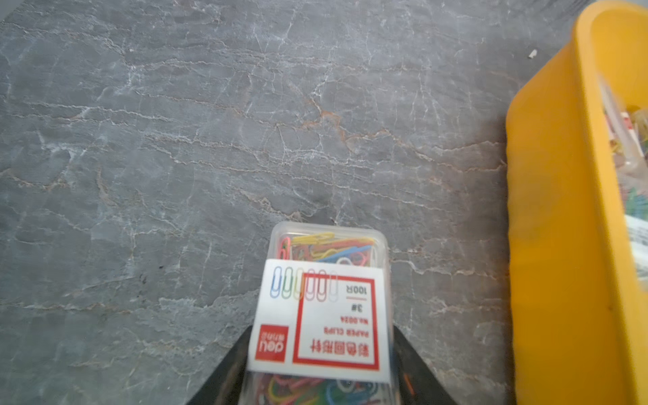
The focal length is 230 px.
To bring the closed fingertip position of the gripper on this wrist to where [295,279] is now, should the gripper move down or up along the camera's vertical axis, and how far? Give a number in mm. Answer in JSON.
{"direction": "up", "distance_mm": 25}

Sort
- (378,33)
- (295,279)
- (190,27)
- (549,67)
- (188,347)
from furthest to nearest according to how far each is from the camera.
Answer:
(378,33) > (190,27) > (549,67) > (188,347) > (295,279)

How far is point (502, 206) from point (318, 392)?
0.18 m

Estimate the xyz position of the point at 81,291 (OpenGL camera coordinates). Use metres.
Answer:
(-0.138, -0.046, -0.129)

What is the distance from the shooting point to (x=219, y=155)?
162 millimetres

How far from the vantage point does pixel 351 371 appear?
2.73 inches

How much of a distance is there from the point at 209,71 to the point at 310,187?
0.12m

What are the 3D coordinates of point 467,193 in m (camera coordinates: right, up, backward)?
(0.113, 0.008, -0.175)

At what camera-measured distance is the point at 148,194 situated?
0.15 meters

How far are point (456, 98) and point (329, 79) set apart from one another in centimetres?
11.5

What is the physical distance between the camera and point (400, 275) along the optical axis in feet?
0.49

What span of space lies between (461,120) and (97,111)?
0.930 ft

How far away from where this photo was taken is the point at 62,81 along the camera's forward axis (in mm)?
166

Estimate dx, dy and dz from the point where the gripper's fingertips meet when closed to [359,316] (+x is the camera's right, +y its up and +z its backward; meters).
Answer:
(0.013, 0.015, 0.019)

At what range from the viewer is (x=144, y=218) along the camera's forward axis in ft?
0.47

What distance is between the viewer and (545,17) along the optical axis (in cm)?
25.2

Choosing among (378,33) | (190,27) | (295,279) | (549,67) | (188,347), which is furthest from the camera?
(378,33)

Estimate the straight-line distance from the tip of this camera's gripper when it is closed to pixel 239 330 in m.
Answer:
0.06

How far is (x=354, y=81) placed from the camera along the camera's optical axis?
195 millimetres

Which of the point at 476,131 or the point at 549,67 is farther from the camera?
the point at 476,131

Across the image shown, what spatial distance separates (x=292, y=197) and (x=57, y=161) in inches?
6.12

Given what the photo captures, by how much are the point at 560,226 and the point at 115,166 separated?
271mm

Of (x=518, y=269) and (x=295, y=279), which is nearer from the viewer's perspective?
(x=295, y=279)

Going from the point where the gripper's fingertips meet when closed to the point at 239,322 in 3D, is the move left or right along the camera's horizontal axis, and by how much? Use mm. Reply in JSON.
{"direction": "left", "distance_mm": 49}

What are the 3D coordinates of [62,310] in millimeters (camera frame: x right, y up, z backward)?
(-144, -55, -126)

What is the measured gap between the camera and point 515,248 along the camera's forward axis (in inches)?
5.94
